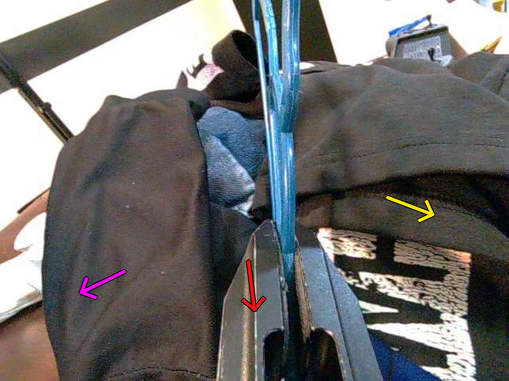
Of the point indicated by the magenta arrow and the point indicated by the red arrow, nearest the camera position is the point indicated by the red arrow.
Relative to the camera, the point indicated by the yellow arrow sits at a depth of 11.1 centimetres.
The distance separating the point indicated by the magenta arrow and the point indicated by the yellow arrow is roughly 13.5 centimetres.
